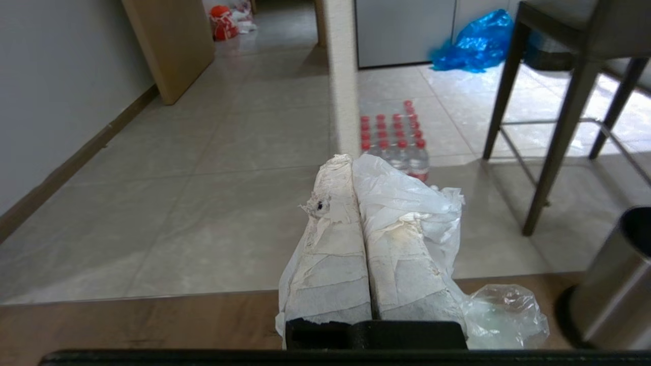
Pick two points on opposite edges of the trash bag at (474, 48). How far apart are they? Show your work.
Actual span ≈ 30.7 cm
Edge pixels: (464, 28), (484, 69)
Span in pixels = √((484 - 464)² + (69 - 28)²) = 46 px
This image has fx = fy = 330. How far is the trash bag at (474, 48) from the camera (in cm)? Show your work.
Depth = focal length · actual span / span in pixels = 330 · 30.7 / 46 = 220.2 cm
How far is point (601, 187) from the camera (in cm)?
115.4
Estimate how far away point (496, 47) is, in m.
2.125
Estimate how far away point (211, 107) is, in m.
2.042
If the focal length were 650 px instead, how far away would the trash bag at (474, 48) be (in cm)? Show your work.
Depth = focal length · actual span / span in pixels = 650 · 30.7 / 46 = 433.8 cm
